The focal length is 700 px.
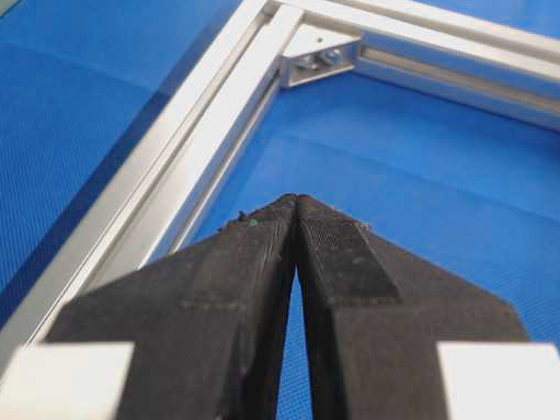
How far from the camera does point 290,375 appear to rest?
0.23 m

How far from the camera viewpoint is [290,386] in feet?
0.76

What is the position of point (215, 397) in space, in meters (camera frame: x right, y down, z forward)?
(-0.006, 0.017, 0.064)

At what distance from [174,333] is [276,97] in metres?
0.26

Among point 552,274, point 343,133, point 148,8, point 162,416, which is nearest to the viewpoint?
point 162,416

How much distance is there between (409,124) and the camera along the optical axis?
1.038 feet

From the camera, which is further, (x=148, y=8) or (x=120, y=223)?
(x=148, y=8)

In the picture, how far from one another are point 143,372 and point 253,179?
0.732 ft

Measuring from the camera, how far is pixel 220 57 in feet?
0.97

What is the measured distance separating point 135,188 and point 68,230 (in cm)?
4.1

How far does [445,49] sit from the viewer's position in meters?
0.31

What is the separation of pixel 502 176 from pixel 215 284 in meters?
0.24

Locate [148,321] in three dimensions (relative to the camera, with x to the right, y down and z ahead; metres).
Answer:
(-0.014, 0.012, 0.074)

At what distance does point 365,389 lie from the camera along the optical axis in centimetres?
6.5

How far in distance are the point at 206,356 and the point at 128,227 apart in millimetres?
174

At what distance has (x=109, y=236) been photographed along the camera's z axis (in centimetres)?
22.9

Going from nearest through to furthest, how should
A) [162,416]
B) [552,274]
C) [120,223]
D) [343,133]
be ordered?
[162,416] → [120,223] → [552,274] → [343,133]

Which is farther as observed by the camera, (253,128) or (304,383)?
(253,128)

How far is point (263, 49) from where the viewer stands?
299mm

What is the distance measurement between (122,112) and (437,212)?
0.470 ft

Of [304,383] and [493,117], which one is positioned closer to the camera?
[304,383]

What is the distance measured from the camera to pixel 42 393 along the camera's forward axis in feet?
0.21

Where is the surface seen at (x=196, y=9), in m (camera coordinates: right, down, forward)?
(-0.043, -0.104, 0.360)
